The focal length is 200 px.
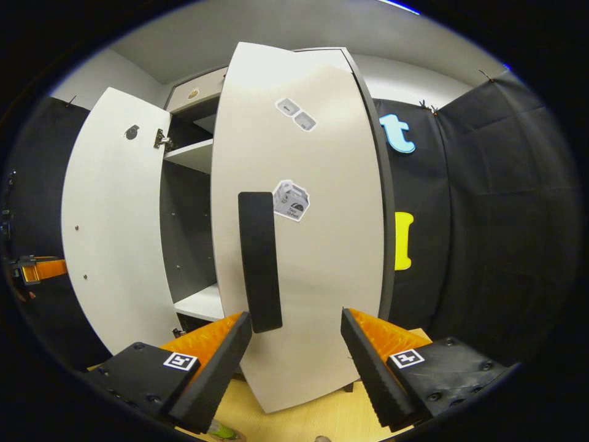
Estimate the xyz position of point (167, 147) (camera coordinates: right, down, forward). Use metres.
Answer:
(-0.326, -0.217, 0.391)

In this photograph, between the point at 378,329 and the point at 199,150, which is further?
the point at 199,150

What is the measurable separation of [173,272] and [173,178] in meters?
0.28

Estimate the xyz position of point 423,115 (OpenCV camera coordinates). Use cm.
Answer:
(81.8, -76.7, 86.4)

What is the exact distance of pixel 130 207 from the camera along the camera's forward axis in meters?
0.29

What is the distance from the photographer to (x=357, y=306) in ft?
0.94

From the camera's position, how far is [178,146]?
433 millimetres

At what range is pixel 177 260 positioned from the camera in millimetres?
438

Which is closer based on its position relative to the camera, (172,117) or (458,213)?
(172,117)

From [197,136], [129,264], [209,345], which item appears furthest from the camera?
[197,136]

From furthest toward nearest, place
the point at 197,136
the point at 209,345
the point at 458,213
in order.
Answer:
the point at 458,213 > the point at 197,136 > the point at 209,345

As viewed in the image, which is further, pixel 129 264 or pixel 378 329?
pixel 129 264

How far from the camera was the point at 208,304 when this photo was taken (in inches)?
16.90

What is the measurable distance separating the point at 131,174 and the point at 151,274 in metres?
0.26

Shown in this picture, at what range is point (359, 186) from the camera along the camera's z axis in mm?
289

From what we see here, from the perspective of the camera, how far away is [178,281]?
43.0 centimetres

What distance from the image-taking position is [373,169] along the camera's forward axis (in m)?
0.29

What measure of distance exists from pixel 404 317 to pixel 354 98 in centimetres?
119.9

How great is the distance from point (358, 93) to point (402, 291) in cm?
105.7

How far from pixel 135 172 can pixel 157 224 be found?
0.15 metres

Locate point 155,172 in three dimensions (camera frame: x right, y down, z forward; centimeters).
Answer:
(-32.6, -13.3, 36.1)

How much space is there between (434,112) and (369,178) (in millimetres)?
1232

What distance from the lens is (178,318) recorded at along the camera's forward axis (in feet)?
1.29
